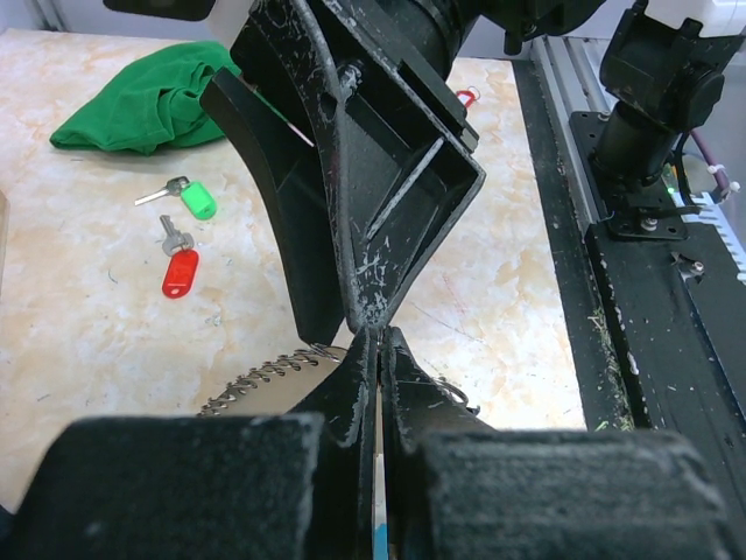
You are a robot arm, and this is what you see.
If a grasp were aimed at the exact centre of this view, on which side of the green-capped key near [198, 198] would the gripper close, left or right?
Right.
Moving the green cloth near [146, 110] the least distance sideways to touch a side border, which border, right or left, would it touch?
Left.
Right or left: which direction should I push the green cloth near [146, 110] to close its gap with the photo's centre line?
Right.
